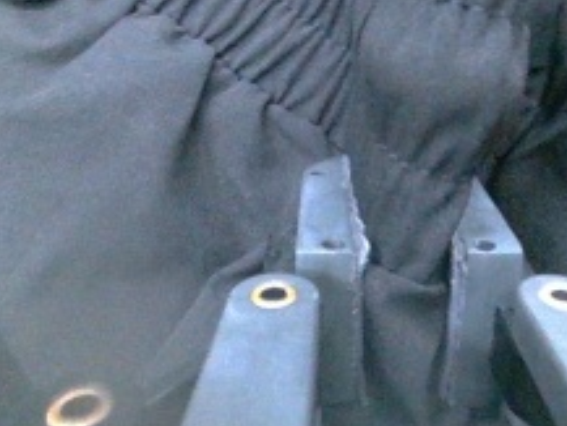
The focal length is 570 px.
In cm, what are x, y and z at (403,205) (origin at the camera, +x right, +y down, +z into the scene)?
(2.2, -0.1, 10.0)

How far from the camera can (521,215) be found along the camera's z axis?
0.383ft

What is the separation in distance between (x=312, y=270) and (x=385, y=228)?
0.076 feet

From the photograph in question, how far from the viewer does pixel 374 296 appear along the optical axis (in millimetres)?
95

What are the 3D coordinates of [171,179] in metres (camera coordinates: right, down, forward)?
(-0.026, -0.008, 0.136)

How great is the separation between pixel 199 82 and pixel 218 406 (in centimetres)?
11.1

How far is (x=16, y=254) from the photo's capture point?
4.60 inches

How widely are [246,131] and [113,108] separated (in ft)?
0.108

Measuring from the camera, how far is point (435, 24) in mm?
90

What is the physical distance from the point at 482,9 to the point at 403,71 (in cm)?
1.6

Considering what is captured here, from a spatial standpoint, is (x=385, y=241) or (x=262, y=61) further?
(x=262, y=61)

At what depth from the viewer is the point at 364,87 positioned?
105mm

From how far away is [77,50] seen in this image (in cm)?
16.1

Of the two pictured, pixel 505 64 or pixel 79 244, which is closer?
pixel 505 64

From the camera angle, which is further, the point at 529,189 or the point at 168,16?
the point at 168,16

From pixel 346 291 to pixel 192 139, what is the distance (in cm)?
7.6

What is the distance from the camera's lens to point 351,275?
0.083m

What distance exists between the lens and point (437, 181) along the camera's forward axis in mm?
97

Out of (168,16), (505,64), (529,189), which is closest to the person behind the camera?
(505,64)

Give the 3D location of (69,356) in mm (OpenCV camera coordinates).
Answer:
(-35, 24, 100)

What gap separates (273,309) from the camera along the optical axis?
0.073 metres

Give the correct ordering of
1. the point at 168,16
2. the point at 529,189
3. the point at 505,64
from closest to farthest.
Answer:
the point at 505,64
the point at 529,189
the point at 168,16

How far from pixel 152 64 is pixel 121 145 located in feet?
0.096
